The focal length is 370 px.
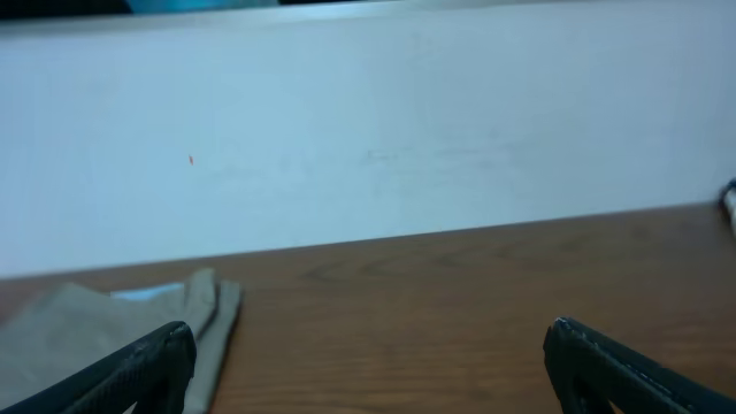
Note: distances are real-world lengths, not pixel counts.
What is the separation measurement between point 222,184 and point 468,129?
0.402 meters

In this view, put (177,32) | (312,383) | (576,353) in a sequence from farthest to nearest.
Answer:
(177,32)
(312,383)
(576,353)

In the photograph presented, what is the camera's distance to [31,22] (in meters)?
0.509

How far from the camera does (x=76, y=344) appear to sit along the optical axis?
397mm

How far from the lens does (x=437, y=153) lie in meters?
0.607

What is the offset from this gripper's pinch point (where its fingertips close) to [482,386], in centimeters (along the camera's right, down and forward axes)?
(10.3, 12.9, 24.4)

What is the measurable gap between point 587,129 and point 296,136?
482 mm

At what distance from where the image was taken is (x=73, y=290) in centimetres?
45.6

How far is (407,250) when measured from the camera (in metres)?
0.600

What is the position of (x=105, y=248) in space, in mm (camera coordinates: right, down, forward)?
(-439, 68, 611)

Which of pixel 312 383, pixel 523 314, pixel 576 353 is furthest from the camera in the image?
pixel 523 314

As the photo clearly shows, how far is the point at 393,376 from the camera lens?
35.8cm

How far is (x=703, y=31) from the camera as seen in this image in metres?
0.593

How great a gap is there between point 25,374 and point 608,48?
0.854 metres

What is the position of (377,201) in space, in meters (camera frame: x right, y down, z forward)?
(0.011, -0.010, 0.624)

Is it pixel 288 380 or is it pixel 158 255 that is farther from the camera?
pixel 158 255

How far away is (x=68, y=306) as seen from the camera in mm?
441

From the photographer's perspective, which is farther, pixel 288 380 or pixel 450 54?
pixel 450 54

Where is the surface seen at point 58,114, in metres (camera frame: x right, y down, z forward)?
(-0.455, -0.136, 0.537)

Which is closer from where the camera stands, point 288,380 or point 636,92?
point 288,380

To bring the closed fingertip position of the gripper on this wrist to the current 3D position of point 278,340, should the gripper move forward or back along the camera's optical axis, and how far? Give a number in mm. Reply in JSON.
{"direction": "forward", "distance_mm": 322}

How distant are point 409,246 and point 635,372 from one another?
54.6 cm

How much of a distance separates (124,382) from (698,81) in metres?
0.847

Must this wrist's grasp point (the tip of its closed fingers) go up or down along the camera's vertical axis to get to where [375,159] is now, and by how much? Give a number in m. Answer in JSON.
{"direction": "up", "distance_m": 0.112}

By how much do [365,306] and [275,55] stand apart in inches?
14.61

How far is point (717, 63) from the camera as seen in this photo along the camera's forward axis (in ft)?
2.012

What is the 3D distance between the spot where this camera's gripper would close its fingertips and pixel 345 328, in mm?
351
